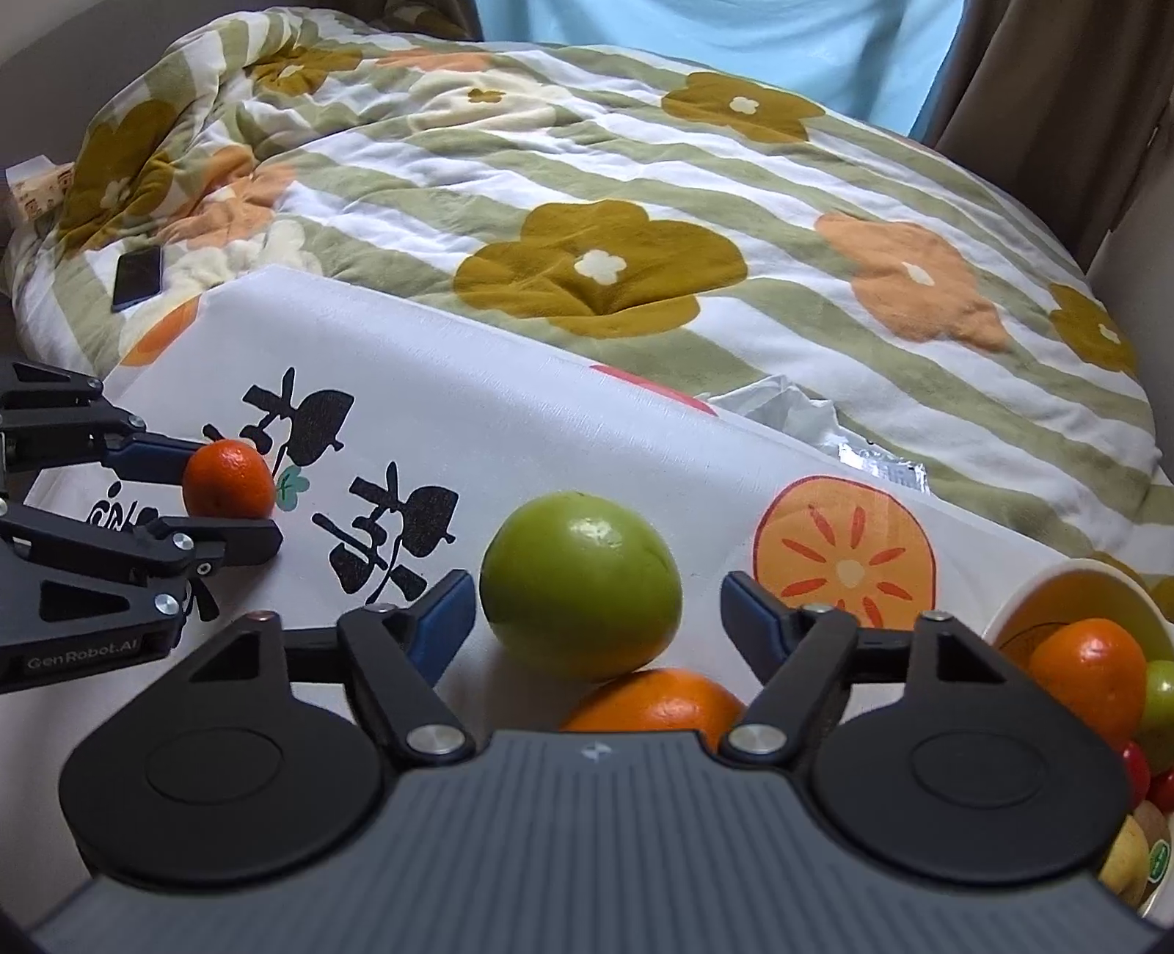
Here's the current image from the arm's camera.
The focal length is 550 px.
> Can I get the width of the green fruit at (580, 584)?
I'd estimate 2.1 inches.
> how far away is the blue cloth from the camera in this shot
Depth: 37.4 inches.
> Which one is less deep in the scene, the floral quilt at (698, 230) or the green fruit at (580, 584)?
Pretty sure it's the green fruit.
